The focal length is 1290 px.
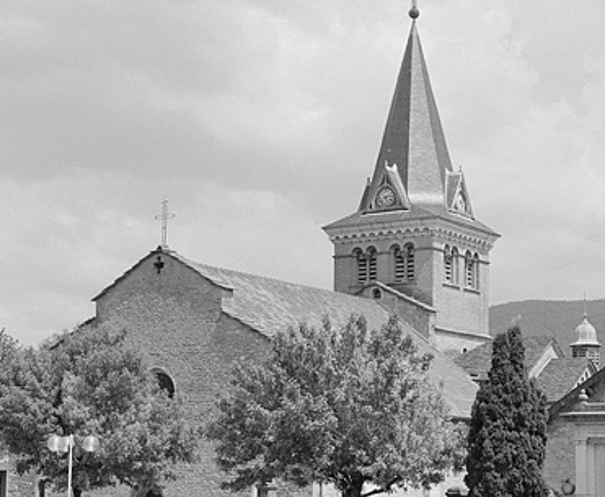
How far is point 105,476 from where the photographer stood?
4522 cm

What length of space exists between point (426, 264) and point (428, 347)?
9263 millimetres

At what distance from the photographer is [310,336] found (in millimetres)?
40805

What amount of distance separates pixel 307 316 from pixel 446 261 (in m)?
24.5

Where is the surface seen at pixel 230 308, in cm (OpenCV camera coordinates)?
(-284, 239, 5090)

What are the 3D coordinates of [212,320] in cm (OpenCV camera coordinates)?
(-355, 284, 5087)

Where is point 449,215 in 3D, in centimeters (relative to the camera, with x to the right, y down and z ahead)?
(859, -190, 7586)

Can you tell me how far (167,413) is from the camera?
46312mm

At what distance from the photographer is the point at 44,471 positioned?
149ft

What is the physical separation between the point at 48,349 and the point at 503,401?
1773 centimetres

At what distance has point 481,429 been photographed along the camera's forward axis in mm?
39904

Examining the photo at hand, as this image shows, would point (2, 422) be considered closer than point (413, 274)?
Yes

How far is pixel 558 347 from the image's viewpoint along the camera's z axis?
2976 inches

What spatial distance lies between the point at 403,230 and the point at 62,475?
34.8m

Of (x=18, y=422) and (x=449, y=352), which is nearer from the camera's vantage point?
(x=18, y=422)

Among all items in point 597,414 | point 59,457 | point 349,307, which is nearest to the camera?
point 597,414

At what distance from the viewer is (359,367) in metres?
40.1

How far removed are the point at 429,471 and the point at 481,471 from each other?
1587mm

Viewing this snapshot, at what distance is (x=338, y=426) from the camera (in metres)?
39.1

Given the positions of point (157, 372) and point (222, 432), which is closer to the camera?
point (222, 432)

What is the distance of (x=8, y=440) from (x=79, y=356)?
12.9 feet

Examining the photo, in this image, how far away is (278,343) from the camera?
41091mm

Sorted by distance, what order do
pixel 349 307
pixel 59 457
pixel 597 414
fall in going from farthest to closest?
pixel 349 307 > pixel 59 457 > pixel 597 414
